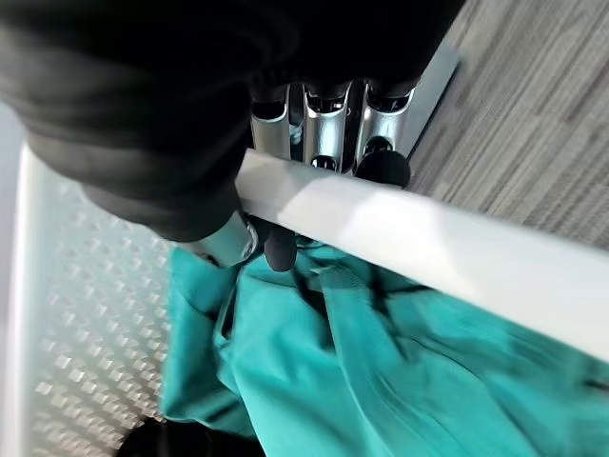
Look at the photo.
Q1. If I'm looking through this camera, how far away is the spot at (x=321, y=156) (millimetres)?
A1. Approximately 121 millimetres

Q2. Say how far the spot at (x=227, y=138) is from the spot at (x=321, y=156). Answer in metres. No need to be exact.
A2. Approximately 0.07 metres

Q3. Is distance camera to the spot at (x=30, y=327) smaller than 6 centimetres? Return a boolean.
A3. False

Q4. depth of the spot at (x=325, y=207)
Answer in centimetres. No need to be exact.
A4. Approximately 9 centimetres

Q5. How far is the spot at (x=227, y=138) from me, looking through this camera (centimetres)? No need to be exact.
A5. Approximately 6 centimetres

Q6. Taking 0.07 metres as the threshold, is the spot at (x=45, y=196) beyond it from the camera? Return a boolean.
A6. True

